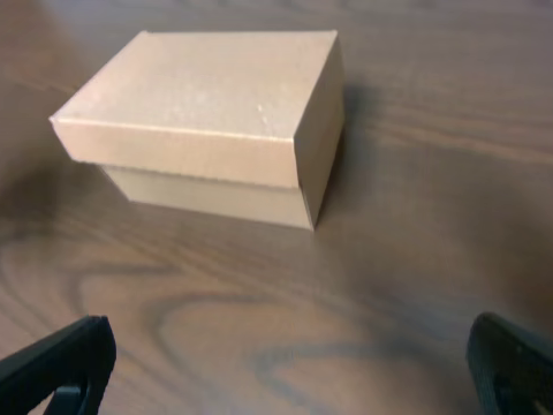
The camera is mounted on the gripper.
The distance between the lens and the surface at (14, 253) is 0.371m.
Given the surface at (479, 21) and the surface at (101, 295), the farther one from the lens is the surface at (479, 21).
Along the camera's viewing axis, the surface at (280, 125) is 0.234m out.
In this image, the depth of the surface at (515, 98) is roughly 0.350m.
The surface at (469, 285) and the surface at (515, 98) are 0.204m apart.
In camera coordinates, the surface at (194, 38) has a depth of 0.330m.
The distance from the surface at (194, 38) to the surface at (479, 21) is 0.332m.
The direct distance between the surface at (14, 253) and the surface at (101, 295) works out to 0.122m.
